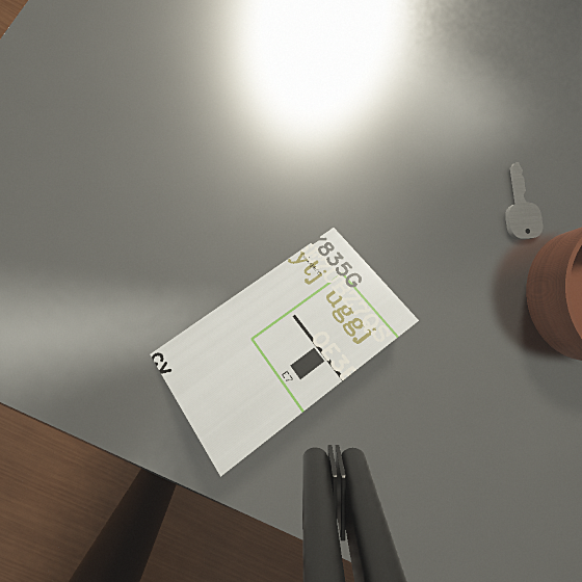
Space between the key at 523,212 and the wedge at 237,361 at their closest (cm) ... 10.9
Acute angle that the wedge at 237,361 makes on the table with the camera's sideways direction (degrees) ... 36
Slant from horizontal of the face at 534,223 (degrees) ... 0
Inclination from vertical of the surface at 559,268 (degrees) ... 2
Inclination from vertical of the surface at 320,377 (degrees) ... 70
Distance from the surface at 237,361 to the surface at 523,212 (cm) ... 23.1
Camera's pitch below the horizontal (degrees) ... 81
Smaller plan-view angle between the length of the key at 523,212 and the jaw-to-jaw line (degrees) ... 84
